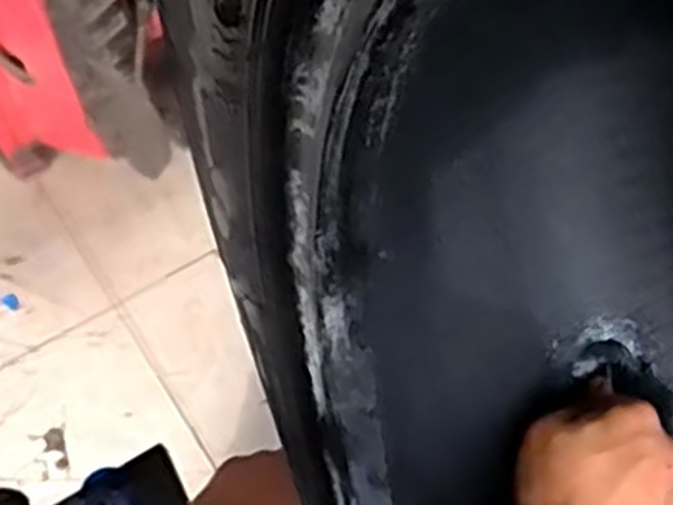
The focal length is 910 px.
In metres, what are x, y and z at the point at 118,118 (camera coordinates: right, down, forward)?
(-0.422, -0.259, 1.819)

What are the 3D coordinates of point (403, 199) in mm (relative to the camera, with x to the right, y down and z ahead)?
(32, -25, 441)

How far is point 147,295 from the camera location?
1730 mm

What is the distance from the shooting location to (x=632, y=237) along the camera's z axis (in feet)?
1.51

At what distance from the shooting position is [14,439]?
1623 mm

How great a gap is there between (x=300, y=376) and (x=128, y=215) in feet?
4.98

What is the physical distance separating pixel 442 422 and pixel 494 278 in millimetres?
78

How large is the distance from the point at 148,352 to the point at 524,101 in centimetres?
133.8

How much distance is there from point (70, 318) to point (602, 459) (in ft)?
4.83

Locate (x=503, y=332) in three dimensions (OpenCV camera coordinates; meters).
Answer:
(0.087, 0.042, 0.470)

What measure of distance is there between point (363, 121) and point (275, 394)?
152mm

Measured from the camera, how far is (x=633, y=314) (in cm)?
48.0

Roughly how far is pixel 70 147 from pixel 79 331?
0.46 meters

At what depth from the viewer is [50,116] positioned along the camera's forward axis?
1886 mm

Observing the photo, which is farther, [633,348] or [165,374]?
[165,374]

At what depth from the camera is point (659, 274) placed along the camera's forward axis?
1.532 ft

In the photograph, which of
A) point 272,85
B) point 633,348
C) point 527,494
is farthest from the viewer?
point 633,348

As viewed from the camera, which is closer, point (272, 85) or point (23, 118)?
point (272, 85)

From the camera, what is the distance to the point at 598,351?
0.49 meters

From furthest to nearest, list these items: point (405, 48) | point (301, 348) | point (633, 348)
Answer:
point (633, 348) → point (301, 348) → point (405, 48)

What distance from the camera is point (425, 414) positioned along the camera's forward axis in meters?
0.46

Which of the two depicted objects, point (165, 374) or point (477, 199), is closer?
point (477, 199)

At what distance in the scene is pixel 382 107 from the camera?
0.759 feet
